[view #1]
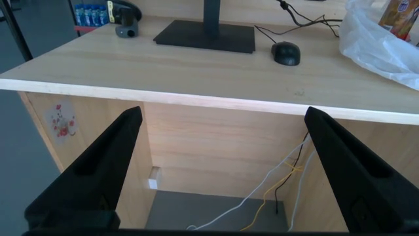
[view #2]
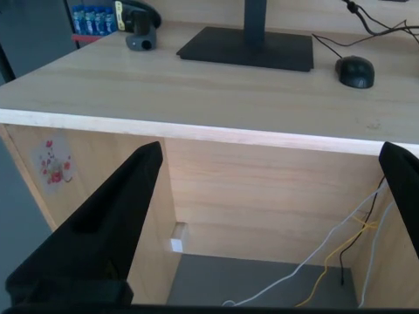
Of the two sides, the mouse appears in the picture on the right.
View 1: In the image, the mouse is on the right.
